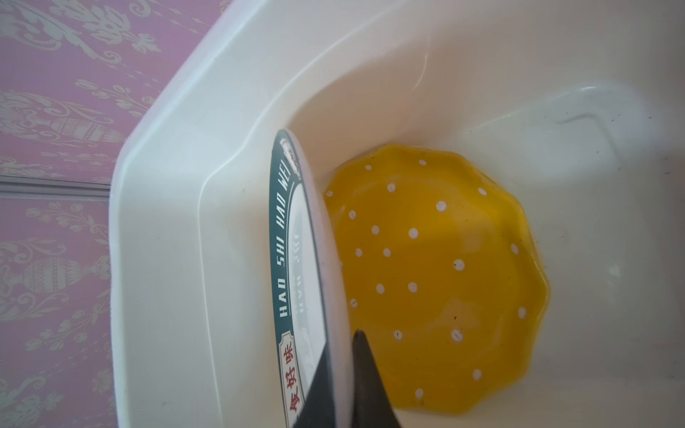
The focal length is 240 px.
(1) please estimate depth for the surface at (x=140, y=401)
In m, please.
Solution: 0.143
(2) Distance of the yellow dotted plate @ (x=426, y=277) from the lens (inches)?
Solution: 7.7
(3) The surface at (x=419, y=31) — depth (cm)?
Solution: 10.3
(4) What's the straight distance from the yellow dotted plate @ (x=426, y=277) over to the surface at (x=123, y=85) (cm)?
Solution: 50.5
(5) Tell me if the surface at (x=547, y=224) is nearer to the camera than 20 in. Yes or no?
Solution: Yes.
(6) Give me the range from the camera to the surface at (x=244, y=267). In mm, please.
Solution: 210
